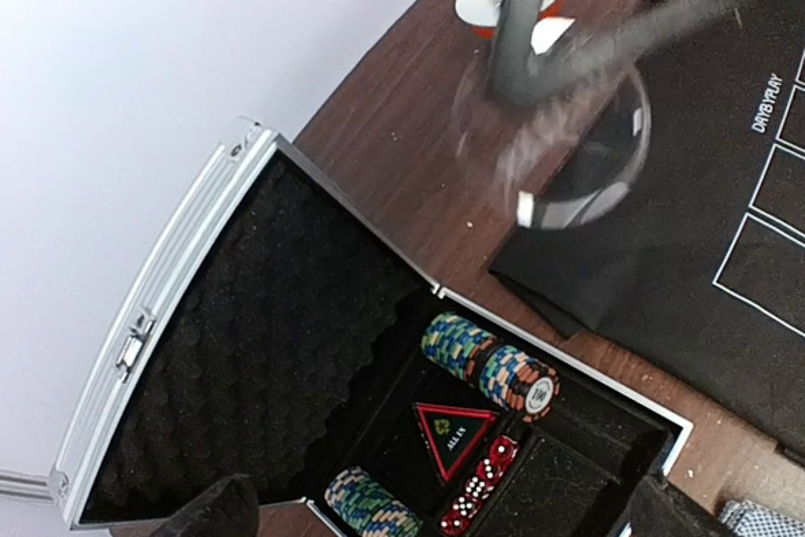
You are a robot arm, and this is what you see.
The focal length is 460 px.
Advance the TCP 0.2 m along its approach direction: would it remain short of the case lid located at (236, 328)?

No

so is the case lid located at (236, 328) left of the tool tip or what

Yes

